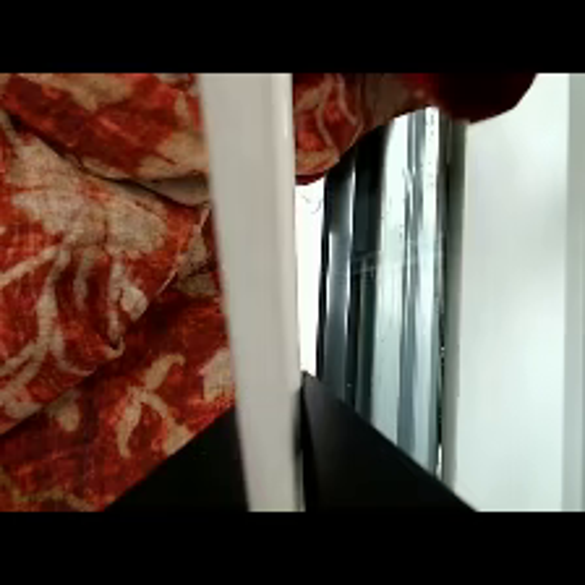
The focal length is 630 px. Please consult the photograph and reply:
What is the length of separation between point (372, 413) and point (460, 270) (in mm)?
87

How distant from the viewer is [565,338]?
0.327 meters

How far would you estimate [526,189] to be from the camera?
328mm

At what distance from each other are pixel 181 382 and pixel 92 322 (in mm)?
53

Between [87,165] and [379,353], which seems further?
[379,353]

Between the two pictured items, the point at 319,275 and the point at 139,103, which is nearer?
the point at 139,103

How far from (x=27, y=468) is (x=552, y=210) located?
281mm

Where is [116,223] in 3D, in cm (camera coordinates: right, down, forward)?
(-5.8, -2.9, 23.2)

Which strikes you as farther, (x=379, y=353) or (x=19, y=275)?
(x=379, y=353)

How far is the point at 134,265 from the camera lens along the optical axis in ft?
0.788

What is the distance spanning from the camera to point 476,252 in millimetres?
324

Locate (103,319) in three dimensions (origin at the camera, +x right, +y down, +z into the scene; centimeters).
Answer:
(-6.6, 0.7, 24.1)

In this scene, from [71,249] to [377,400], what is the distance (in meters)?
0.177

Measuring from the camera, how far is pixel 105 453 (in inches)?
10.18

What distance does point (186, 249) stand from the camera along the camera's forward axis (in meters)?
0.253

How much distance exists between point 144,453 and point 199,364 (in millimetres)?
43

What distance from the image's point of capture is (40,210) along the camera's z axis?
0.215 meters

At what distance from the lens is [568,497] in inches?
12.71

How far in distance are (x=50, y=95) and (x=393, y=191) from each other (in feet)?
0.578

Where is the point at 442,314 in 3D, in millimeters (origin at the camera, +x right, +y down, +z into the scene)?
(87, 6, 324)

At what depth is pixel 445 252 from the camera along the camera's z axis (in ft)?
1.060
